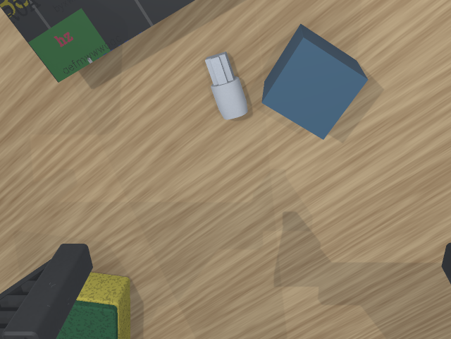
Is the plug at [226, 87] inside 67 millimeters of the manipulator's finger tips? no
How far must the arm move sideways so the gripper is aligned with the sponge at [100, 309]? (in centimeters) left 11.1
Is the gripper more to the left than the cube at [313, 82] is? yes
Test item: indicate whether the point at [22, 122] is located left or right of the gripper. left
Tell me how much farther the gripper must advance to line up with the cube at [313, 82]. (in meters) 0.119
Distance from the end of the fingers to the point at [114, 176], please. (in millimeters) 199
